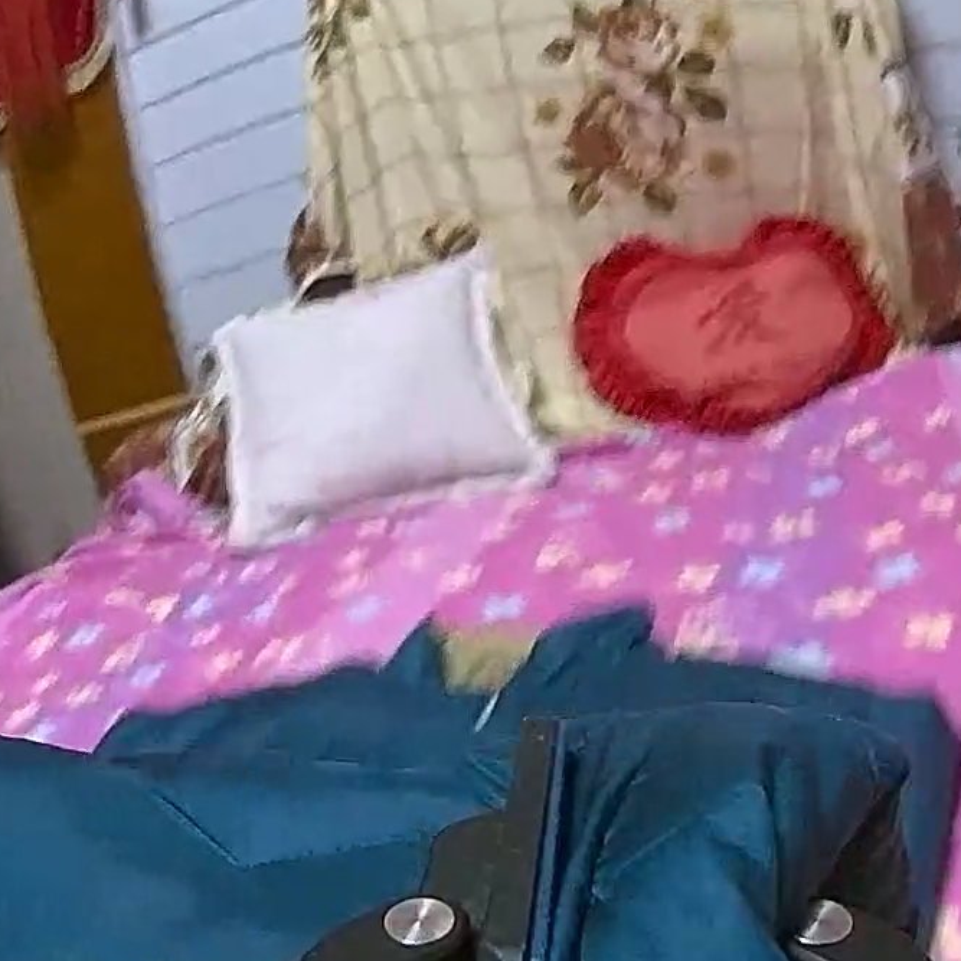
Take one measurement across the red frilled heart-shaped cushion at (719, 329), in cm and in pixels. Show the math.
Actual size ≈ 45.8 cm
Edges: (577, 350), (879, 307)
Apparent size = √((879 − 577)² + (350 − 307)²) = 305 px
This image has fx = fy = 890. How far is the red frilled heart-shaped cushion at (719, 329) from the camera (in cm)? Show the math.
Distance = focal length × actual size / apparent size = 890 × 45.8 / 305 = 133.6 cm
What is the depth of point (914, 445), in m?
0.93
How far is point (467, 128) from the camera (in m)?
1.24
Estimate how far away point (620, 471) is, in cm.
107.3
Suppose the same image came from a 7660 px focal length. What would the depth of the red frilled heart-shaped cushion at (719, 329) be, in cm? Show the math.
Distance = focal length × actual size / apparent size = 7660 × 45.8 / 305 = 1150.3 cm
